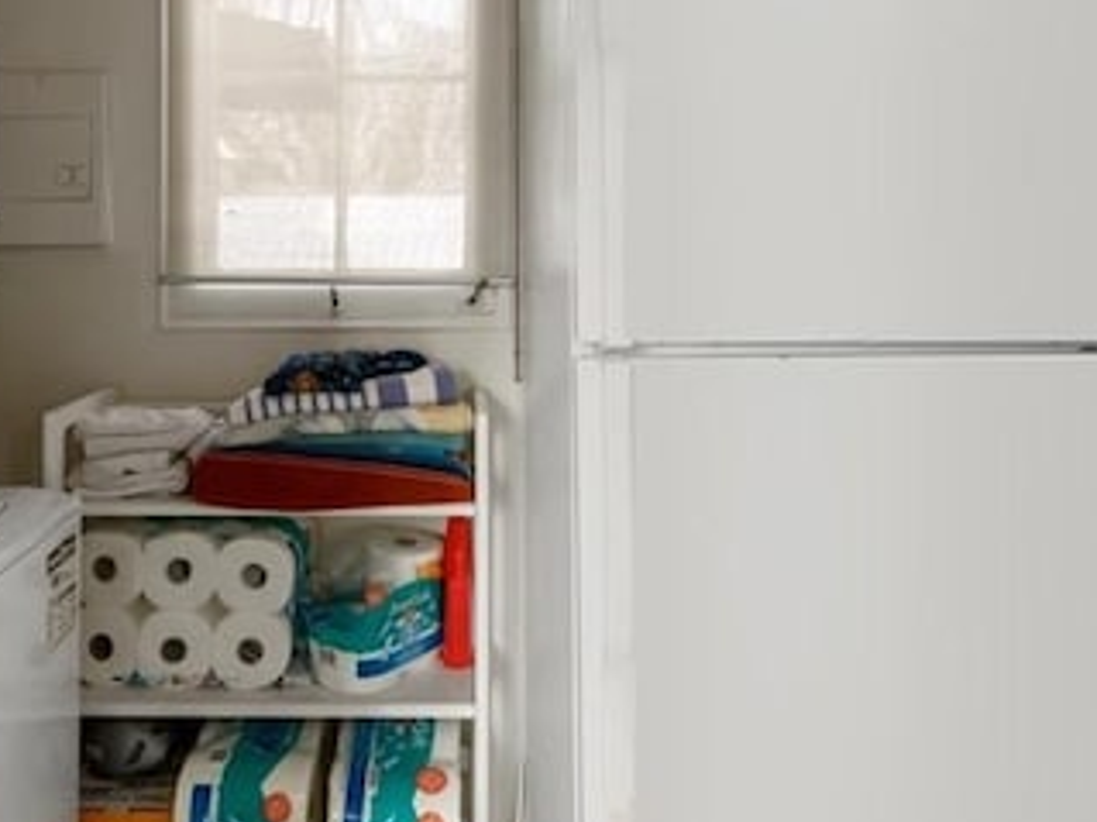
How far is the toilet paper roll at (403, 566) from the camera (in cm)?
212.9
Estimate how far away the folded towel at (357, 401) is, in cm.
207.2
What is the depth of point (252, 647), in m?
2.023
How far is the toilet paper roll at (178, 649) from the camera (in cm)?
201.8
